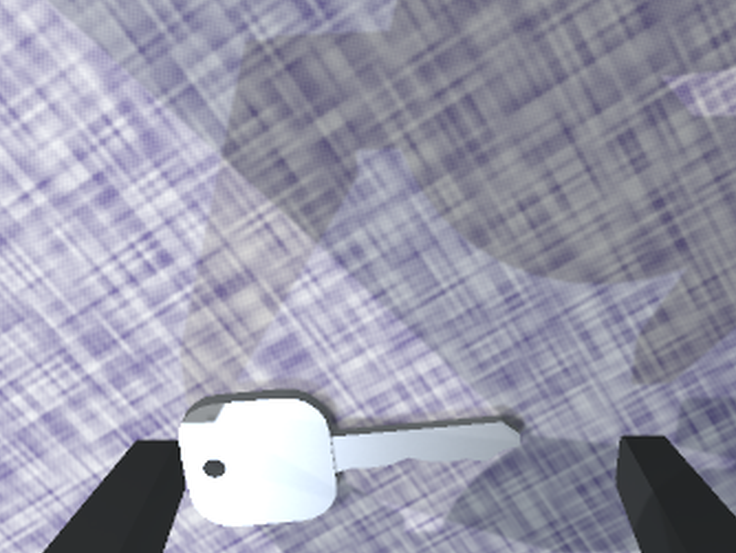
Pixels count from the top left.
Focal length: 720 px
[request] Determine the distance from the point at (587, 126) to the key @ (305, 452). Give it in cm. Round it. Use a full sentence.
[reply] The 3D distance between the point at (587, 126) and the key @ (305, 452) comes to 7 cm.
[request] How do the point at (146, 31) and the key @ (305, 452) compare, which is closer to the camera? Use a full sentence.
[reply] Looking at the point at (146, 31) and the key @ (305, 452), what sits nearer the lens is the point at (146, 31).
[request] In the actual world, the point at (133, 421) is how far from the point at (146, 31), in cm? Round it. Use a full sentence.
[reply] The actual distance between the point at (133, 421) and the point at (146, 31) is close to 7 cm.
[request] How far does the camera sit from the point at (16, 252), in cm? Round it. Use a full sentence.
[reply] The point at (16, 252) lies at roughly 12 cm from the camera.
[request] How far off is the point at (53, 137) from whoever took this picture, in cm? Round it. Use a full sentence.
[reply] In camera coordinates, the point at (53, 137) has a depth of 11 cm.
